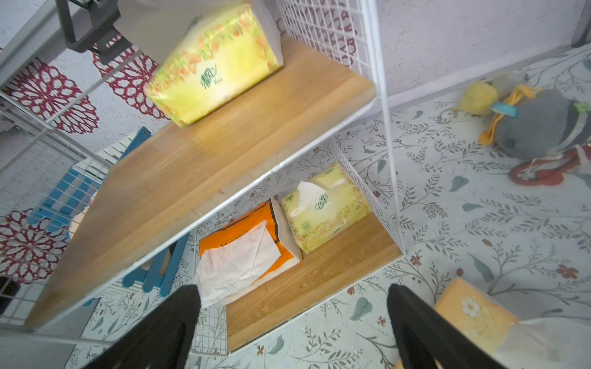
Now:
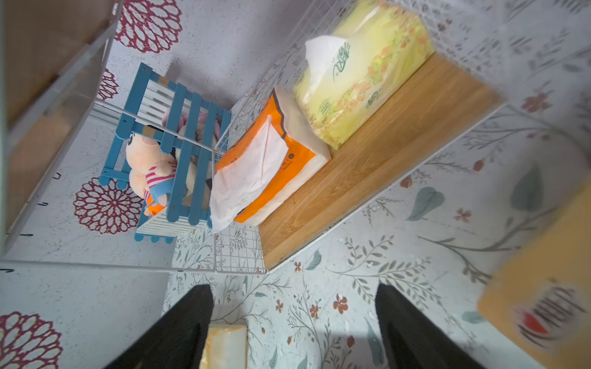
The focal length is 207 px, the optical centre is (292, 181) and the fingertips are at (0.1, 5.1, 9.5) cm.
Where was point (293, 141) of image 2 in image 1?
[282, 247]
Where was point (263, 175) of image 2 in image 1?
[254, 268]
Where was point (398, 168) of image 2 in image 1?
[348, 280]
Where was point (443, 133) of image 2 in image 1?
[373, 264]
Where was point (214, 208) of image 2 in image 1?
[198, 286]
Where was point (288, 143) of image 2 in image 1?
[279, 248]
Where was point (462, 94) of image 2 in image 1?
[384, 244]
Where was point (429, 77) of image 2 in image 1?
[367, 225]
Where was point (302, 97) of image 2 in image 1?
[289, 211]
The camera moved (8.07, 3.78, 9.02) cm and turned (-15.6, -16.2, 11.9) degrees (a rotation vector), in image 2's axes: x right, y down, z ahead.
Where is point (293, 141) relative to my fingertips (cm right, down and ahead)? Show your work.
Same point in image 1: (282, 247)
Lens distortion: small
Corrected for the turn = (282, 247) rotated by (15.6, 16.2, -11.9) degrees = (348, 184)
Shift in x = 348 − 293 = 55 px
Pixels from centre = 348 − 292 = 56 px
Depth = (focal length × move right − pixels from centre × move ahead) ÷ shift = (207 × 8.07 − 56 × 9.02) ÷ 55 = (1670.49 − 505.12) ÷ 55 = 1165.37 ÷ 55 = 21.2 cm
Right of the camera ≈ 0.1 cm
Down from the camera ≈ -3.7 cm
Offset = (right, down, depth) − fingertips = (0.1, -3.7, 21.2) − (0.1, 5.1, 9.5) = (0.0, -8.8, 11.7) cm
If I closed now, would that point be between the fingertips? no
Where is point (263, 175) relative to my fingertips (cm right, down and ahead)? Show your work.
Same point in image 1: (254, 268)
Lens distortion: small
Corrected for the turn = (254, 268) rotated by (15.6, 16.2, -11.9) degrees = (325, 207)
Shift in x = 325 − 263 = 62 px
Pixels from centre = 325 − 292 = 33 px
Depth = (focal length × move right − pixels from centre × move ahead) ÷ shift = (207 × 8.07 − 33 × 9.02) ÷ 62 = (1670.49 − 297.66) ÷ 62 = 1372.83 ÷ 62 = 22.1 cm
Right of the camera ≈ -3.2 cm
Down from the camera ≈ -0.5 cm
Offset = (right, down, depth) − fingertips = (-3.2, -0.5, 22.1) − (0.1, 5.1, 9.5) = (-3.3, -5.6, 12.6) cm
If I closed now, would that point be between the fingertips? no
